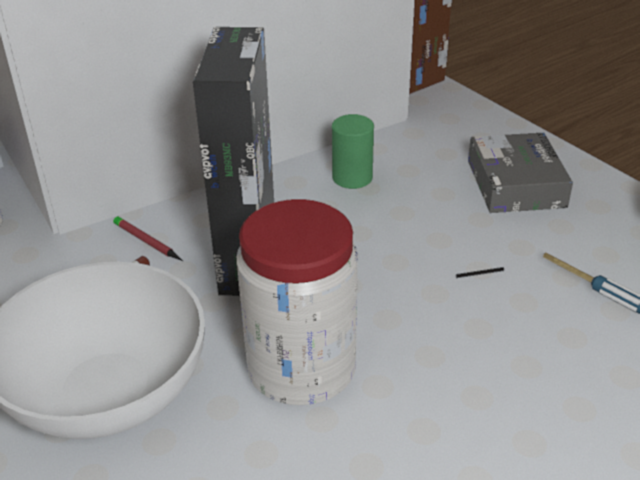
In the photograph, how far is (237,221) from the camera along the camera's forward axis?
0.617m

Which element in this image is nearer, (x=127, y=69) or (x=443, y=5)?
(x=127, y=69)

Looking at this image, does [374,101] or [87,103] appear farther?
[374,101]

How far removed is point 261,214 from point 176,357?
13.0cm

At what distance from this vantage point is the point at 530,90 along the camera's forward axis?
2.558 metres

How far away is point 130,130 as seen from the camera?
71.0cm

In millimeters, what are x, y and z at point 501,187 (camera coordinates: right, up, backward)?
(155, 45, -726)

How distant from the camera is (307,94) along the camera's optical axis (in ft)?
2.581

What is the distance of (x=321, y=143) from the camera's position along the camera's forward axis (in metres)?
0.828

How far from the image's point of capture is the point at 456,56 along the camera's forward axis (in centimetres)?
274.2

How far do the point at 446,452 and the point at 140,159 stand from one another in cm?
36.4

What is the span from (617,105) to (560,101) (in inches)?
6.39

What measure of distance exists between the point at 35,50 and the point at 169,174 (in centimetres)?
16.7

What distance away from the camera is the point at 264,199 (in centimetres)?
64.1

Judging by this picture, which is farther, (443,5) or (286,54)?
(443,5)

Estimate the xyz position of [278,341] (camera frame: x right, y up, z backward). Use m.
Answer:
(-0.026, -0.064, -0.534)

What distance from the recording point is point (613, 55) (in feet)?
8.962
